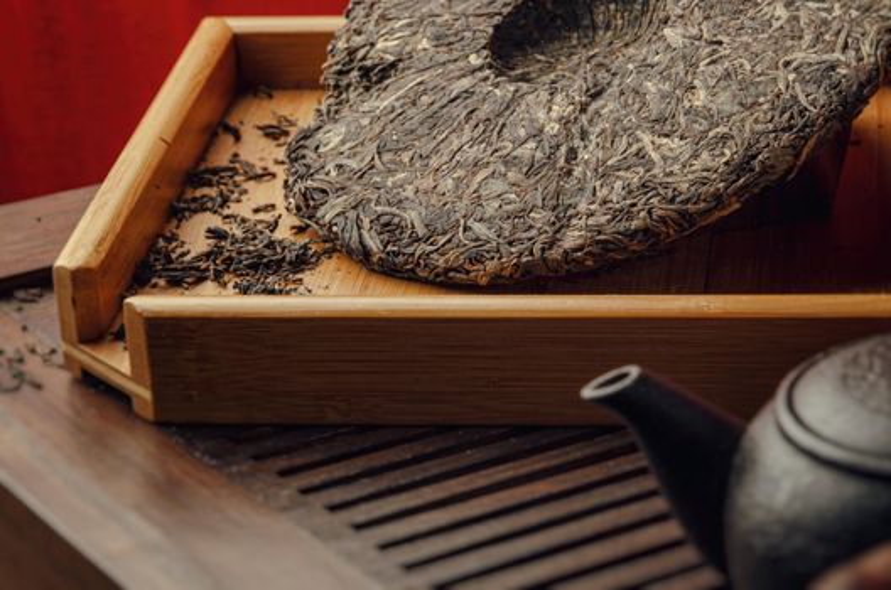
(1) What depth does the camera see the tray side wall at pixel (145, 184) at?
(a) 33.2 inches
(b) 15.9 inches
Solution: a
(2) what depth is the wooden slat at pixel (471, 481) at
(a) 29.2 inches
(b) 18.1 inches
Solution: a
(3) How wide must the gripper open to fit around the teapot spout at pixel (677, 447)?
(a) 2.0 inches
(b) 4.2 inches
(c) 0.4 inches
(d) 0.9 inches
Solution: d
